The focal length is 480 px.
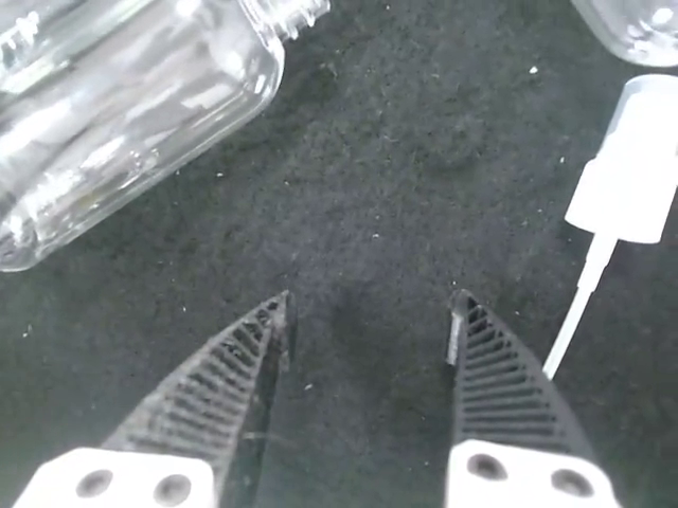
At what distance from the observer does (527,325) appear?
0.471 ft

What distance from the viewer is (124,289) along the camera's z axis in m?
0.150

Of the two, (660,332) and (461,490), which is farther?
(660,332)

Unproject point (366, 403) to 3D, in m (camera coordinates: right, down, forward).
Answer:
(0.010, 0.048, 0.149)

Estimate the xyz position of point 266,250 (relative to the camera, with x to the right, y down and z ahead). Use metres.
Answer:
(-0.020, 0.000, 0.146)

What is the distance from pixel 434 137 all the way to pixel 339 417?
0.295 ft

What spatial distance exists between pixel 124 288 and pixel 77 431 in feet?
0.165

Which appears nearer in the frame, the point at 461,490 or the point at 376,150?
the point at 461,490

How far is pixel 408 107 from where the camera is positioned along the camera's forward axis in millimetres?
138

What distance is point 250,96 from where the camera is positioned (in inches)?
5.53

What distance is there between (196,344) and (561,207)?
0.117 m

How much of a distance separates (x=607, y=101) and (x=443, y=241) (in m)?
0.059

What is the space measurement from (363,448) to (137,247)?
94mm

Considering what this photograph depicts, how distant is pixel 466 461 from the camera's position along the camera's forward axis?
0.075 meters

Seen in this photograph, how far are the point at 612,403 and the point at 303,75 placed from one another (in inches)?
5.26

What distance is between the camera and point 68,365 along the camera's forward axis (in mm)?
154

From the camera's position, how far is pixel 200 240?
14.7cm

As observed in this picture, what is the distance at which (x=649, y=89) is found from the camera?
0.125 metres

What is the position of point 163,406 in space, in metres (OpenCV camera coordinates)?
(-0.031, 0.029, 0.090)

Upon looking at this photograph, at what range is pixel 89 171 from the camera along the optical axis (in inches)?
5.69

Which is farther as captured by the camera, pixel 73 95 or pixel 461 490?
pixel 73 95
